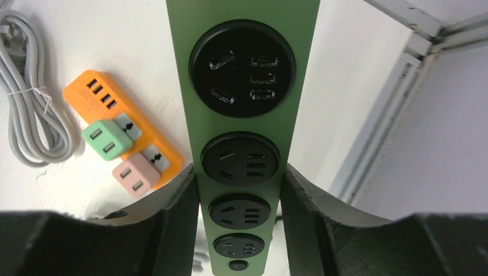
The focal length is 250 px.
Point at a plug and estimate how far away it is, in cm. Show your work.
Pixel: (104, 135)
Edge pixels: (92, 124), (122, 154)
Span in pixels = √((122 - 92)² + (154 - 124)²) = 42 px
Physical span ≈ 4.1 cm
Distance = focal length × physical span / span in pixels = 250 × 4.1 / 42 = 24.4 cm
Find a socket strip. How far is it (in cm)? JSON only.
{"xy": [95, 97], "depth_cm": 28.6}
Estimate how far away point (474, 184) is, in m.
0.266
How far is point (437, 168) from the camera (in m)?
0.314
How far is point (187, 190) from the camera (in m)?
0.102
